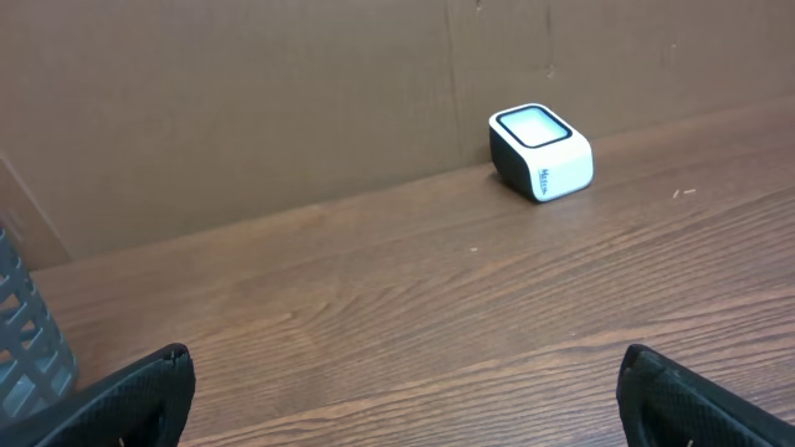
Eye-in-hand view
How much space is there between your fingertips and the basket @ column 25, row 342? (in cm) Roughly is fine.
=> 30
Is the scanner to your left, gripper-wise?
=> No
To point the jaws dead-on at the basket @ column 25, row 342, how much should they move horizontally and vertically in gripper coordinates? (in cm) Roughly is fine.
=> left by 25, down by 11
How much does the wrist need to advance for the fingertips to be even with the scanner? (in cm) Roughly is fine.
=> 40
